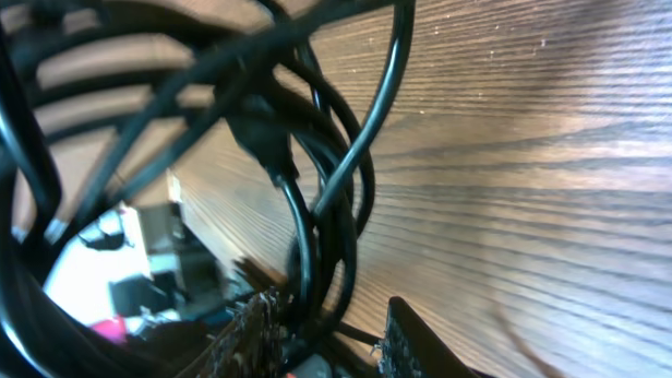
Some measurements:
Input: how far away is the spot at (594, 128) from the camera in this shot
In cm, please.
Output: 13.2 centimeters.
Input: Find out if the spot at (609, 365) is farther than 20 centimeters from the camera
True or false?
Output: False.
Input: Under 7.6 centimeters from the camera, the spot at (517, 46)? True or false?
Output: False.
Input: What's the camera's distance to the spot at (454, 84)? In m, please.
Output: 0.177 meters.
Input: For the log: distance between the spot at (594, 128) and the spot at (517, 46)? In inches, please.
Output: 1.8 inches.
